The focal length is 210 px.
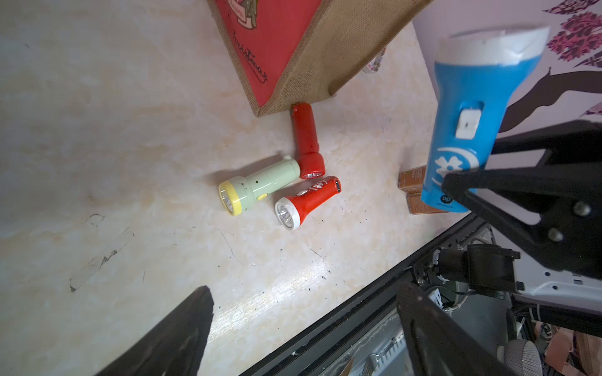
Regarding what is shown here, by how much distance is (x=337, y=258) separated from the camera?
37.6 cm

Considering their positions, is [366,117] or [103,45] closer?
[103,45]

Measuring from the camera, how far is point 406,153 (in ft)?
1.749

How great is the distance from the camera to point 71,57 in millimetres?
244

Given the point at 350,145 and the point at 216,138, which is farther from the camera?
the point at 350,145

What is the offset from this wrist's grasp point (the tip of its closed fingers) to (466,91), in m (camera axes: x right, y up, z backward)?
(0.092, 0.098, -0.024)

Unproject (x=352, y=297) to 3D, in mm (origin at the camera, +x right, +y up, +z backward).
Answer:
(90, -198, -381)

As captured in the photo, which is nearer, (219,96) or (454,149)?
(454,149)

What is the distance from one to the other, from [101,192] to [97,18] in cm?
20.7

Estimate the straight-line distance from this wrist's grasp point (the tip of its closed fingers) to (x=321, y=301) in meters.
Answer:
0.286

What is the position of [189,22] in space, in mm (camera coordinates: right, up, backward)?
(-174, 225, -319)

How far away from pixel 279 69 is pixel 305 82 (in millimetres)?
91

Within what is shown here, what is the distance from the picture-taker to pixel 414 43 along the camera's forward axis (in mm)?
663

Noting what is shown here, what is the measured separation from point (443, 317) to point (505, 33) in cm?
12.4

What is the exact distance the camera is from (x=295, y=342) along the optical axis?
0.312 meters

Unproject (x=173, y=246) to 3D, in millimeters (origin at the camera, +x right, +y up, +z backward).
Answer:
(-162, -76, -261)

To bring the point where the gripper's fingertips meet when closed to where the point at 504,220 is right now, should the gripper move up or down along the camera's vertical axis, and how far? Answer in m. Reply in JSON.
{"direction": "up", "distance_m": 0.026}

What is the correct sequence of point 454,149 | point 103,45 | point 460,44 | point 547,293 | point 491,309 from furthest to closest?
point 491,309, point 547,293, point 103,45, point 454,149, point 460,44

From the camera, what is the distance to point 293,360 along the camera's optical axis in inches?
12.03

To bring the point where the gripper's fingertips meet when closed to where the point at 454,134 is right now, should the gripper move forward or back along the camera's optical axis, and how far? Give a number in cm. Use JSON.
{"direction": "forward", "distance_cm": 4.1}

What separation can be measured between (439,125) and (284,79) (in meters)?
0.198

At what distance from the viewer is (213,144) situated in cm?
30.6

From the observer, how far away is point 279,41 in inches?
9.83

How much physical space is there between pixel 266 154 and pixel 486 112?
0.278 metres

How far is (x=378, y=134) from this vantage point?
1.613ft

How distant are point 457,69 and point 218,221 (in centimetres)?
28.9

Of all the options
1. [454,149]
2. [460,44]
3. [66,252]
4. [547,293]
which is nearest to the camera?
[460,44]
